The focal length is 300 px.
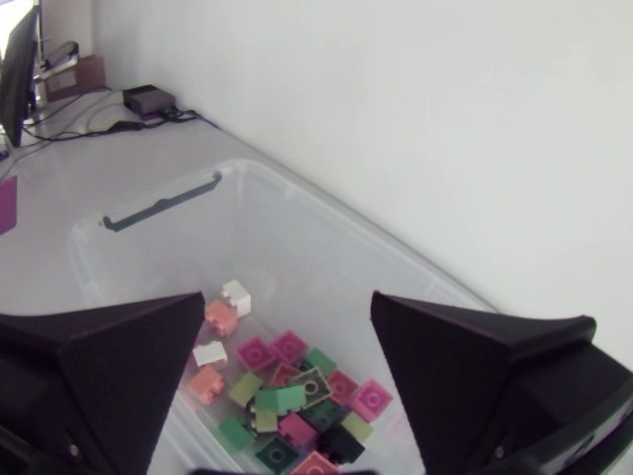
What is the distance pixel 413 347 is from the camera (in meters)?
0.09

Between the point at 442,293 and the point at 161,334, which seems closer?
the point at 161,334

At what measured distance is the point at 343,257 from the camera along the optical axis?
9.65 inches

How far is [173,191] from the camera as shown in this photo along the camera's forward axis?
24.3cm

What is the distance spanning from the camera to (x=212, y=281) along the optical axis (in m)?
0.33

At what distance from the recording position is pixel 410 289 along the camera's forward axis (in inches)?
8.46

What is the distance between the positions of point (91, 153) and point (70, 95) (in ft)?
4.70

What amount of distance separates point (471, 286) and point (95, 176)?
0.77m

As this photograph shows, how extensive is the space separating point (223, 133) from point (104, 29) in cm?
149.0

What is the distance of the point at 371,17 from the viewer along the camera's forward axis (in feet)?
1.21

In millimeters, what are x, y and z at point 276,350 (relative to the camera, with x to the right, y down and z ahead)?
(-41, 120, 300)

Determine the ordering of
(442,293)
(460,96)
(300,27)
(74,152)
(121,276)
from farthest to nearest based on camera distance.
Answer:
(74,152)
(300,27)
(460,96)
(121,276)
(442,293)

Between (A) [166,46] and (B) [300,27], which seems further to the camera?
(A) [166,46]

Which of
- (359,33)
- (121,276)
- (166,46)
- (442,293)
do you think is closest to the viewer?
(442,293)

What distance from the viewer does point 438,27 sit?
12.40 inches

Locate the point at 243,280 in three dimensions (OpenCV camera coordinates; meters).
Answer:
(-0.088, 0.053, 0.354)

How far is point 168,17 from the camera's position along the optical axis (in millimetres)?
698

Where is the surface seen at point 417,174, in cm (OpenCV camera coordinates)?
(16.3, -9.8, 45.5)

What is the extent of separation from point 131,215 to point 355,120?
0.40 metres

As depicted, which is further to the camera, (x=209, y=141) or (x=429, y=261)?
(x=209, y=141)

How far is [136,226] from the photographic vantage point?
0.22 m

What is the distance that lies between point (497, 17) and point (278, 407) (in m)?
0.50

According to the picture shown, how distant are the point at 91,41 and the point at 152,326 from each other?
2629mm
